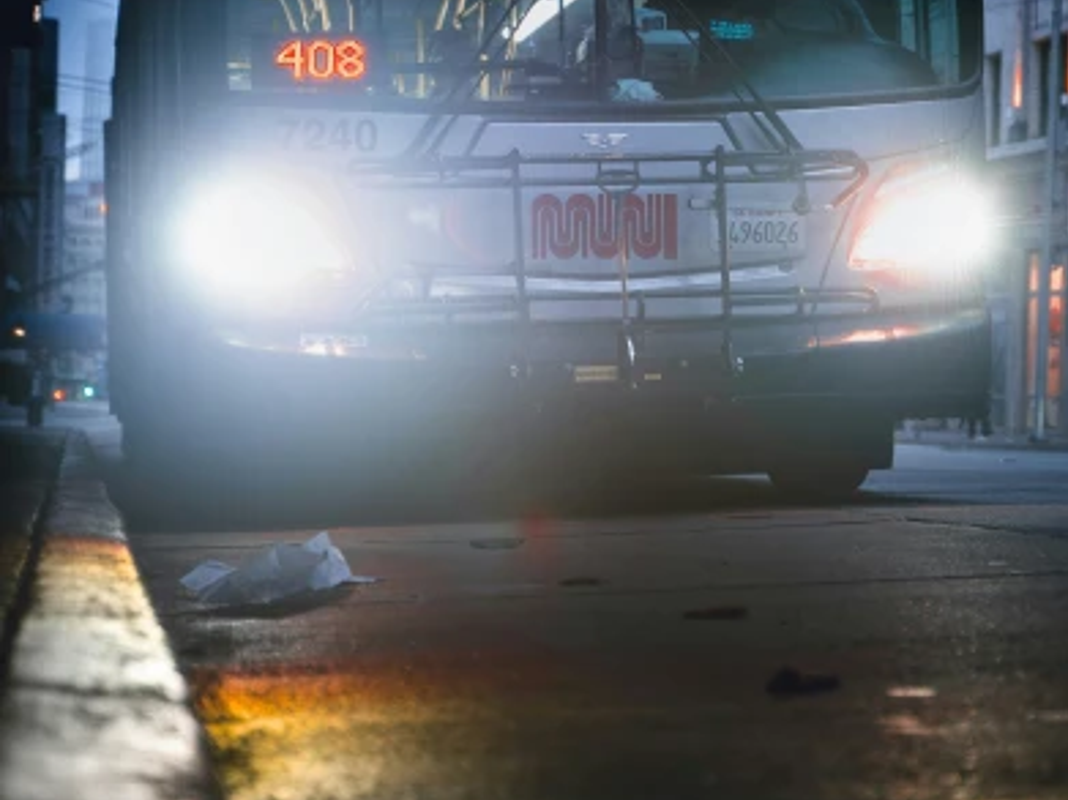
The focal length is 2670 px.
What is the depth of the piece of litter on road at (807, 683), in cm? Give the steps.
Opposite edges: (766, 683), (840, 683)
Physical size ≈ 13.7 cm
Size in the image = 840 - 766 = 74 px
Distance from the camera = focal length · physical size / size in the image = 2670 · 13.7 / 74 = 494.3 cm
